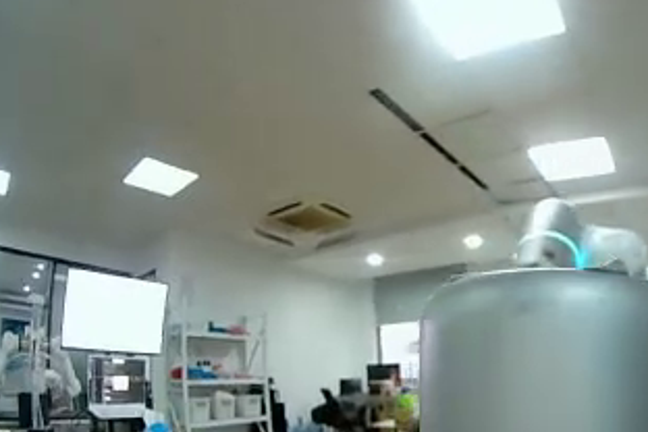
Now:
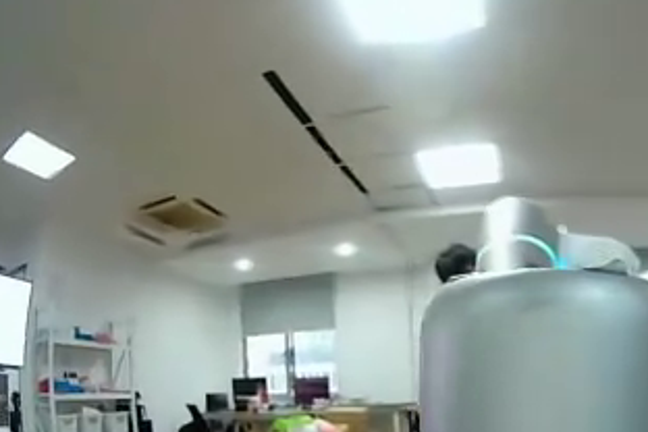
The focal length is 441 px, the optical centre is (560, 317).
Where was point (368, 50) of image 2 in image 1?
[457, 65]
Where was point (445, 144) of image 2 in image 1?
[553, 140]
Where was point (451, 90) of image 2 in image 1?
[550, 91]
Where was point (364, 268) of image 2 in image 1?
[493, 259]
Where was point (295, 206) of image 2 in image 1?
[419, 205]
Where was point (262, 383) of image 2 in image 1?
[396, 368]
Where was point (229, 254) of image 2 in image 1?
[358, 251]
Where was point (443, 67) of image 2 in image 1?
[537, 71]
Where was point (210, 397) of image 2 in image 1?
[344, 382]
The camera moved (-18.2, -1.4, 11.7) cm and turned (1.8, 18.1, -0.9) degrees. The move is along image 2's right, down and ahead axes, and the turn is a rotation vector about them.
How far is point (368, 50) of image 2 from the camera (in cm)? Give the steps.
Match in image 1: (457, 65)
Lens distortion: too large to triangulate
Estimated depth ≈ 175.6 cm
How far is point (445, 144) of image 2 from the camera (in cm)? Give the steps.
Match in image 1: (553, 140)
Lens distortion: too large to triangulate
Estimated depth ≈ 282.9 cm
